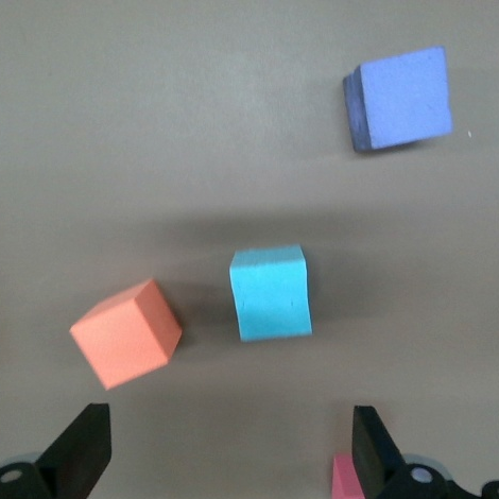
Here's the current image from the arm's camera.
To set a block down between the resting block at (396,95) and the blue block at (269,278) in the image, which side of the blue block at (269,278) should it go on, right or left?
right
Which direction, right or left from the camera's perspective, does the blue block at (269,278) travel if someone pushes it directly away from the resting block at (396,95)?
left
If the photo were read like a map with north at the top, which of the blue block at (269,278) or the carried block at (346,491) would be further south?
the carried block
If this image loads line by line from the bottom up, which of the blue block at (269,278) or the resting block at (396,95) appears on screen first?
the blue block
